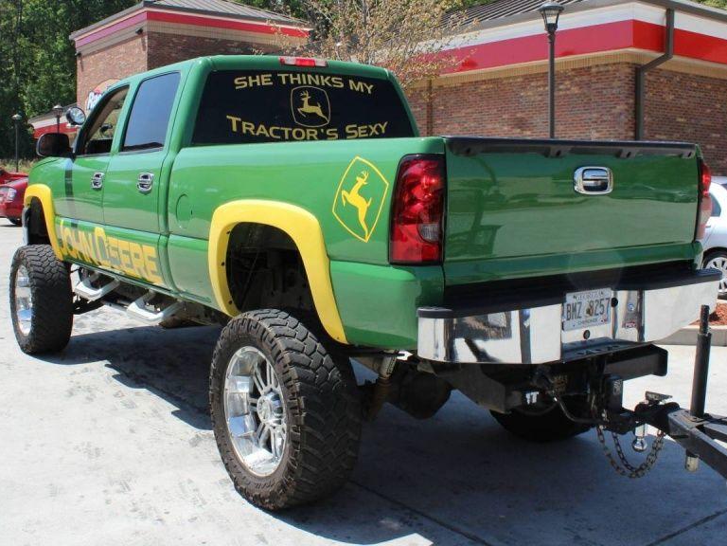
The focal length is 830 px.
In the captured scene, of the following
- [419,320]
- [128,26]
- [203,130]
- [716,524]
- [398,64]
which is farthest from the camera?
[128,26]

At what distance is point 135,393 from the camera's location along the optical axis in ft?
19.0

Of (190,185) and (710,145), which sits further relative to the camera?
(710,145)

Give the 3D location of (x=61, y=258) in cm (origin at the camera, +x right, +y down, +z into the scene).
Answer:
(-238, -12, 651)

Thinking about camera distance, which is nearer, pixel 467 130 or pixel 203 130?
pixel 203 130

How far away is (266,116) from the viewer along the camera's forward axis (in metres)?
5.07

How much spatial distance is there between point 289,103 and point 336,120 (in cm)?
33

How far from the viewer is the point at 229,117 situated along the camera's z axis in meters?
4.90

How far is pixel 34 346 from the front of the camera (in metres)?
6.62

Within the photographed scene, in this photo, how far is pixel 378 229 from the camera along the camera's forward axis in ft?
10.4

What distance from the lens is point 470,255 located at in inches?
125

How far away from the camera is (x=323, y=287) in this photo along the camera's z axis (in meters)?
3.44

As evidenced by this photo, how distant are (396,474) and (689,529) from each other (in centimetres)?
144

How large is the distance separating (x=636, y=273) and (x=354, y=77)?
241cm

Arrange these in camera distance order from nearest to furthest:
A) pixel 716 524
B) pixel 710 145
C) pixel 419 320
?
pixel 419 320 < pixel 716 524 < pixel 710 145

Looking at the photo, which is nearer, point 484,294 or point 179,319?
point 484,294

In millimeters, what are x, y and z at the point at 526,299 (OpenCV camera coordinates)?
(632, 101, 3208)

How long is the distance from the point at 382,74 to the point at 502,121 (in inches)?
576

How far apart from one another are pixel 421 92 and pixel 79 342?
606 inches

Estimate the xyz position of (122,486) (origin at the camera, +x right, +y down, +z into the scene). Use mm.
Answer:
(-1200, 1064, 4128)

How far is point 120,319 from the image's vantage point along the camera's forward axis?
8427 millimetres

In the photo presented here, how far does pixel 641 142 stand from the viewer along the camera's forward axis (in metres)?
3.71

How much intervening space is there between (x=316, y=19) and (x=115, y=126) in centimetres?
1305
